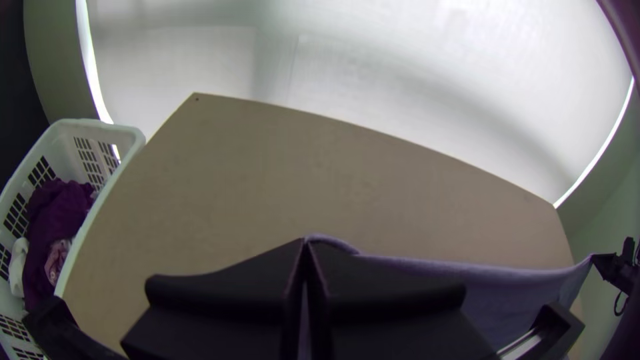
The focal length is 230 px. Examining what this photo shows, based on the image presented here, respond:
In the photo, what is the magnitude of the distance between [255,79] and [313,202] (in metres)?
0.312

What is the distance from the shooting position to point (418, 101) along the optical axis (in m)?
0.434

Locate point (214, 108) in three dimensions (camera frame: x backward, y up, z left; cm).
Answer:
(-39.2, 14.3, 16.8)

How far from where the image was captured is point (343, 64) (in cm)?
40.3

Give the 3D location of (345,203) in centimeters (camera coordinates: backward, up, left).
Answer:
(-30.5, -2.6, -5.5)

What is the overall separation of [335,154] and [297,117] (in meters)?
0.107

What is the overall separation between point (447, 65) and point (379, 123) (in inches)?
8.28

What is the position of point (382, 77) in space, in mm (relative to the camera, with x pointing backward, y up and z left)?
(-410, 217, -159)

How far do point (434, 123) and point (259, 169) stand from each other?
416 millimetres

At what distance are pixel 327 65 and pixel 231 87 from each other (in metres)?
0.216

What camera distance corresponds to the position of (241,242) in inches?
9.63

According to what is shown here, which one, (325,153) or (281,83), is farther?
(281,83)

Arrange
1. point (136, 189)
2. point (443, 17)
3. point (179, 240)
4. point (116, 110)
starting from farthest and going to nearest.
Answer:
point (116, 110) > point (443, 17) > point (136, 189) > point (179, 240)

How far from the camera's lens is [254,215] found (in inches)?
10.62

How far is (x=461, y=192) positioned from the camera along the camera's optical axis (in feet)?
1.211

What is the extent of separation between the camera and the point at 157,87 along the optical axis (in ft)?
1.520

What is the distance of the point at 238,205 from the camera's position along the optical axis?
10.79 inches

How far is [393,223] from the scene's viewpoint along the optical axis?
297 mm

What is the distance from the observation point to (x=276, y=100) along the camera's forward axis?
48.6 centimetres

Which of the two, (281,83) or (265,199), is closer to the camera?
(265,199)

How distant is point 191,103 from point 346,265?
0.441 meters

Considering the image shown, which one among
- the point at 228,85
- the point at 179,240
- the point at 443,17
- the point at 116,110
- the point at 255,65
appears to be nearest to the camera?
the point at 179,240
